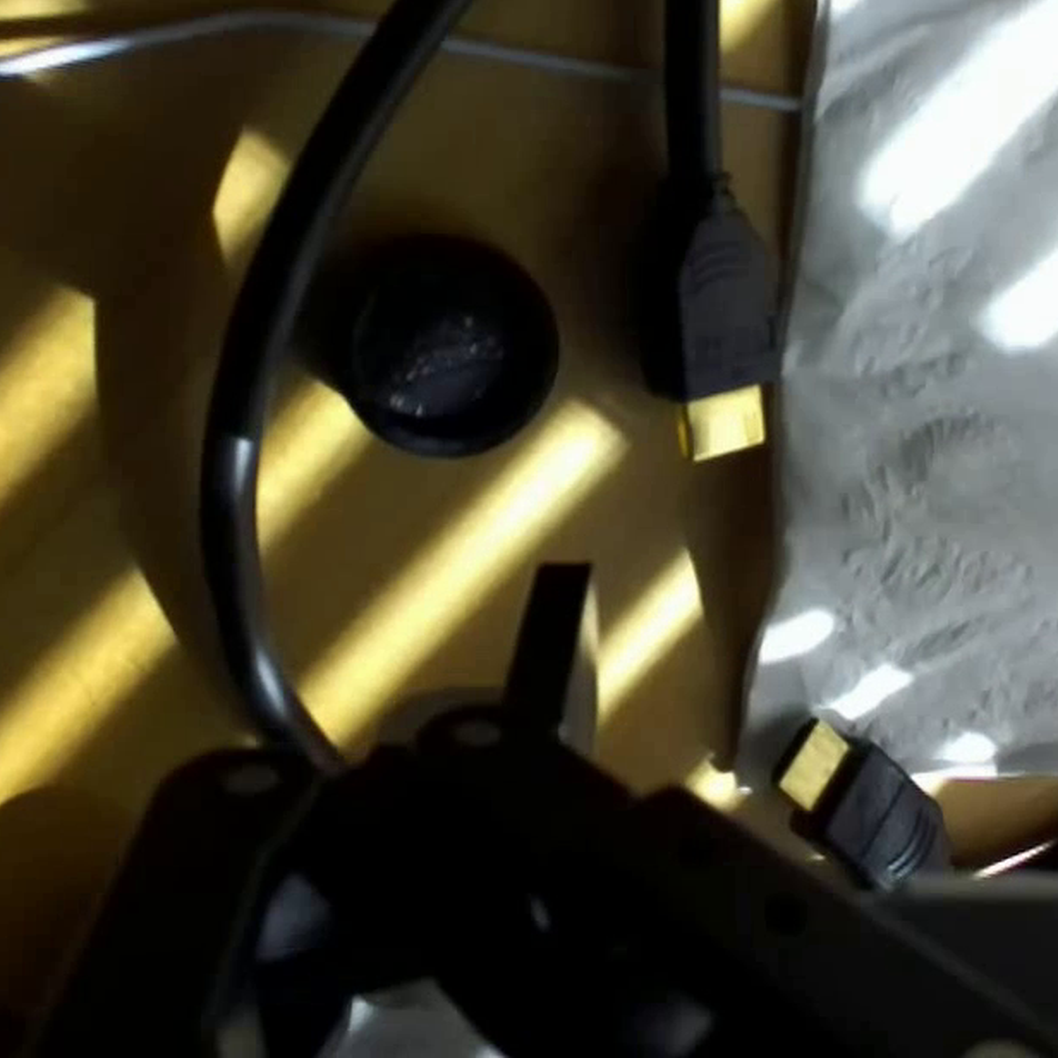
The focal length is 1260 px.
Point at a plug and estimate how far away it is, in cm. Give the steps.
Location: (706, 316)
Opposite edges: (701, 181), (717, 456)
Size in the image = √((717 - 701)² + (456 - 181)²) = 275 px
Physical size ≈ 4.0 cm
Depth = focal length · physical size / size in the image = 1260 · 4.0 / 275 = 18.3 cm
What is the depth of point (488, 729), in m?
0.11
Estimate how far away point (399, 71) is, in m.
0.16
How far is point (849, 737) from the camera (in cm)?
21.6
